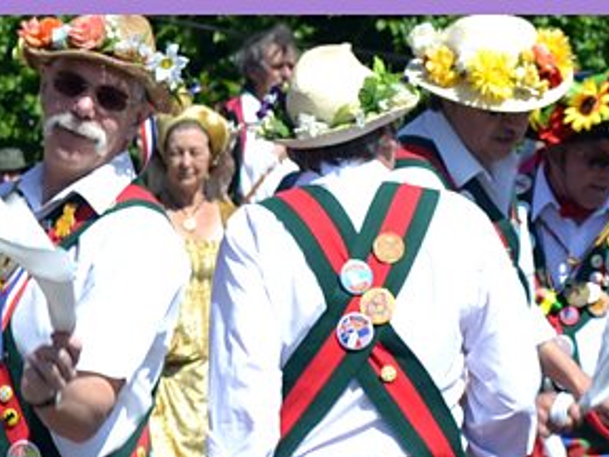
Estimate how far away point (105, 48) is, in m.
8.302
